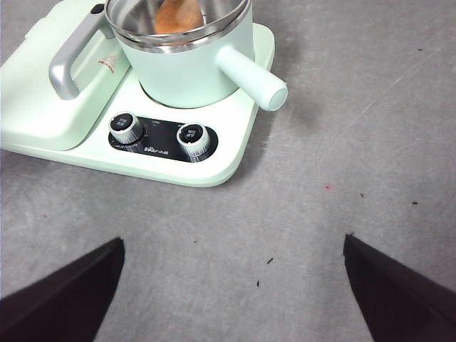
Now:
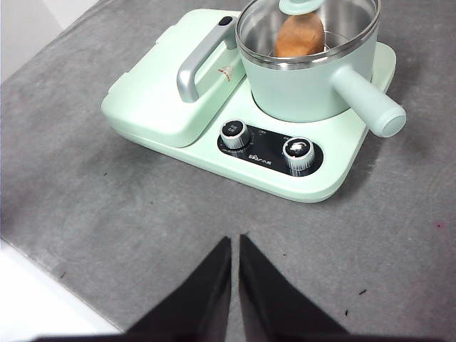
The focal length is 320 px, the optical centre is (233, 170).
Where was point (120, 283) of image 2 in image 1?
hidden
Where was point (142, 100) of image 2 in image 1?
[13, 103]
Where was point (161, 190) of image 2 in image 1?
[54, 200]
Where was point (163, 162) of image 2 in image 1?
[53, 169]
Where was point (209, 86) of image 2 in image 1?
[89, 80]
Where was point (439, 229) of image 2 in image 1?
[328, 190]
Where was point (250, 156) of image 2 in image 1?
[146, 149]
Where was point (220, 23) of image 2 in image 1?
[93, 12]
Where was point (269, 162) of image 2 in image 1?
[166, 152]
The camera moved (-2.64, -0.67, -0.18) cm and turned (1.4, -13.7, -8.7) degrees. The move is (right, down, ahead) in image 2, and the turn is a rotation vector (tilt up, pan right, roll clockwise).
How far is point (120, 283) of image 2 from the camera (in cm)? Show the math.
Same point in image 1: hidden, so can't triangulate
Depth ≈ 39.3 cm
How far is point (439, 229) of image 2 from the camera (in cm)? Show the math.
Same point in image 1: (328, 190)
Lens distortion: small
Corrected for the turn = (328, 190) rotated by (-1.4, 13.7, 8.7) degrees = (414, 222)
Shift in x = 414 − 439 = -25 px
Pixels from centre = 414 − 233 = 181 px
Depth = (focal length × move right − pixels from centre × move ahead) ÷ shift = (320 × (-2.64) − 181 × (-0.18)) ÷ (-25) = (-844.8 − (-32.58)) ÷ (-25) = -812.22 ÷ (-25) = 32.5 cm
